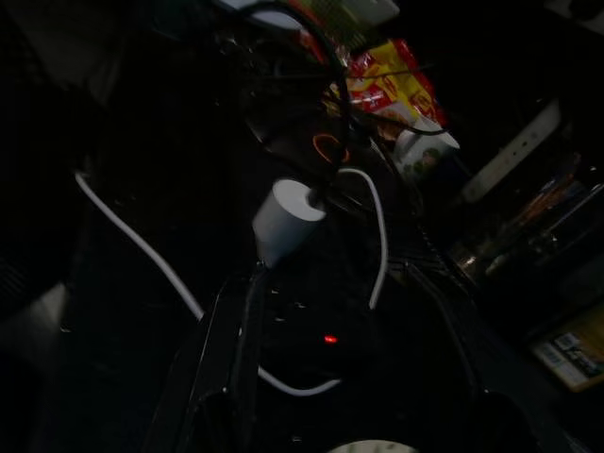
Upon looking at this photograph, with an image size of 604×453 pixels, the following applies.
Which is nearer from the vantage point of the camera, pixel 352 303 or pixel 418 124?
pixel 352 303

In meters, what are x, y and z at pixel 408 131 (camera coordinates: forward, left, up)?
(0.576, -0.157, 0.131)

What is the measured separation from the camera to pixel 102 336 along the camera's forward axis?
183 millimetres

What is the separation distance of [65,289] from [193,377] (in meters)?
0.159

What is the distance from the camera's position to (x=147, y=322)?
200mm

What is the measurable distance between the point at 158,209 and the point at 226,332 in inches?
7.92

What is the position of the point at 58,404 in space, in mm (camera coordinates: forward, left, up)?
(156, 99, -76)

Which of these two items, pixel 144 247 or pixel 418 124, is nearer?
pixel 144 247

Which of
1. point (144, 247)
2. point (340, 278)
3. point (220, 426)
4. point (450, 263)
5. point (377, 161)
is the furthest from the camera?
point (377, 161)

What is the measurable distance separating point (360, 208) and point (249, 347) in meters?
0.283

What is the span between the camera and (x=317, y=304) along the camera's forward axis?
0.240m

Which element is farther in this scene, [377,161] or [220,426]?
[377,161]

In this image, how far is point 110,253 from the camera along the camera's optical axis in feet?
0.712

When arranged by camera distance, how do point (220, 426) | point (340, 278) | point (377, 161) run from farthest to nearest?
point (377, 161), point (340, 278), point (220, 426)

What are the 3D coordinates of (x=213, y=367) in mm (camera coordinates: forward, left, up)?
(70, 16, -27)

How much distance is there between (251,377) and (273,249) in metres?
0.157

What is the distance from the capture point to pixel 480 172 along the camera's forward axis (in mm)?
396

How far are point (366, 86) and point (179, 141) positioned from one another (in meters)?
0.384

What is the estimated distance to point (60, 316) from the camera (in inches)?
7.12

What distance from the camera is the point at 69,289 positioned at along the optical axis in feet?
0.632

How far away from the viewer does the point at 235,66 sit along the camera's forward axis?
520 mm

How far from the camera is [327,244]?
0.934 feet

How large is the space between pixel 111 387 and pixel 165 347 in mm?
31
